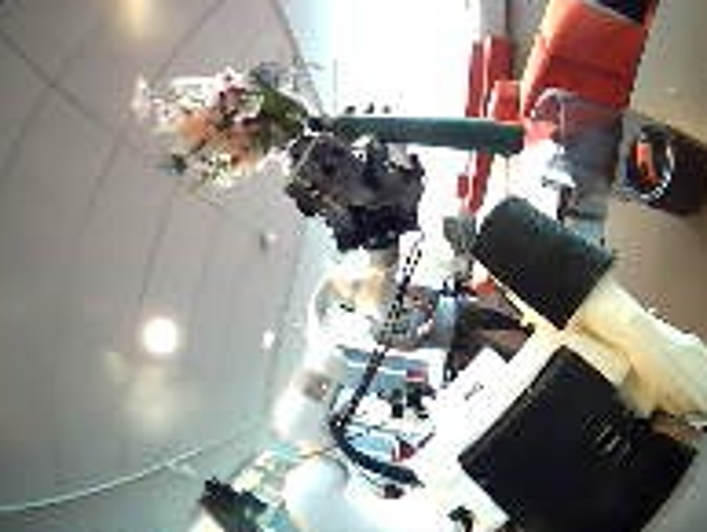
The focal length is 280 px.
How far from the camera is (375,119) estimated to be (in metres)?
0.30

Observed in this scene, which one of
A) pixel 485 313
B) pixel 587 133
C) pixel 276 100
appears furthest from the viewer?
pixel 485 313

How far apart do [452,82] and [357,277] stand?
505.4 cm

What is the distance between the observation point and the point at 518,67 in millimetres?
2996

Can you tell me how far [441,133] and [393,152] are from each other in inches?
2.61

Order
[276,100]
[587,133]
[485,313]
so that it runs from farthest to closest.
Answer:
[485,313]
[276,100]
[587,133]

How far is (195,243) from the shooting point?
2357mm

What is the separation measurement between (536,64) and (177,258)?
9.432ft

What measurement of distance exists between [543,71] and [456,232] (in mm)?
3807

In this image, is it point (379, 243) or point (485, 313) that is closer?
point (379, 243)

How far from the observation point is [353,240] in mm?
452

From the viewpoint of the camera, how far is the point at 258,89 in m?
0.34

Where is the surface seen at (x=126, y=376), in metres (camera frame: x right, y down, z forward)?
(-1.762, 0.856, 1.686)

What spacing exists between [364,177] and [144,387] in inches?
101.66

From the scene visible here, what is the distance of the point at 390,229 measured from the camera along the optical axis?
44.1 cm

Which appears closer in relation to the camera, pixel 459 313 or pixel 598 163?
pixel 598 163

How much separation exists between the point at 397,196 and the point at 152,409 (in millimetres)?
2726

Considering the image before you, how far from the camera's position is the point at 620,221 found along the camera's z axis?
0.38 meters

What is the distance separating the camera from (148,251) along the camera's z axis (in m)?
1.86

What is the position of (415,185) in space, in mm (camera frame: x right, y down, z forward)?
(87, -114, 374)

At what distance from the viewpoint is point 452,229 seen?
15.369ft

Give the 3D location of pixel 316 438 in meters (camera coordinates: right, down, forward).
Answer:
(-0.069, 0.314, 0.456)

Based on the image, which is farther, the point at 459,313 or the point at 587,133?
the point at 459,313
